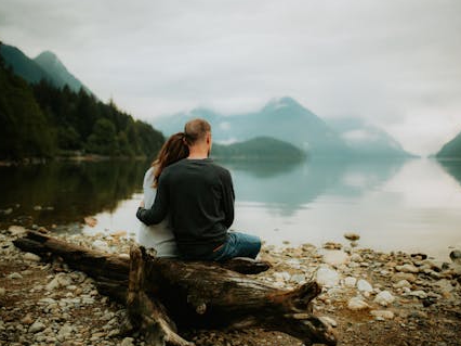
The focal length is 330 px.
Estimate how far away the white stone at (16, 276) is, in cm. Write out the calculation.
Edges: (8, 276), (22, 276)
Physical span ~ 32.0 cm
Apparent span = 22 - 8 = 14 px
Depth = focal length * physical span / apparent span = 330 * 32.0 / 14 = 754.3 cm
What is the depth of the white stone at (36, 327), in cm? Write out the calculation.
Edges: (29, 327), (45, 327)
Physical span ~ 25.6 cm
Apparent span = 45 - 29 = 16 px
Depth = focal length * physical span / apparent span = 330 * 25.6 / 16 = 528.0 cm
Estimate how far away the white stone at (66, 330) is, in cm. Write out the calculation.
Edges: (57, 332), (72, 332)
Physical span ~ 23.1 cm
Apparent span = 72 - 57 = 15 px
Depth = focal length * physical span / apparent span = 330 * 23.1 / 15 = 508.2 cm
